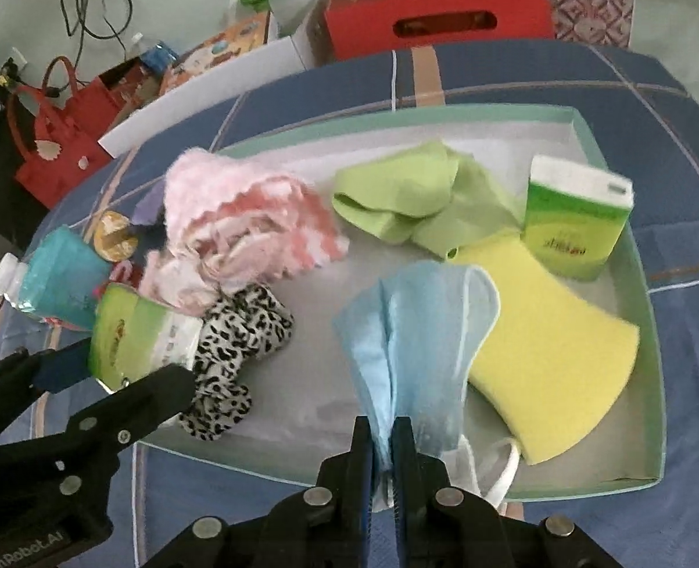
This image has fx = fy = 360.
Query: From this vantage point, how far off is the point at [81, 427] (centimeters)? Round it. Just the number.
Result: 8
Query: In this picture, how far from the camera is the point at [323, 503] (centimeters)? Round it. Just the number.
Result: 7
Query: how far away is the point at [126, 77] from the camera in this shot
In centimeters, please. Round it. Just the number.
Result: 58
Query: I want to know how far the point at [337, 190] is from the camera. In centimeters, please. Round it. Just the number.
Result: 19
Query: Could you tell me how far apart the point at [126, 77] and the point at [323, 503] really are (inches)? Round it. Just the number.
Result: 34
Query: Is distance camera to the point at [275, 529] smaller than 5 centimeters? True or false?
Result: false
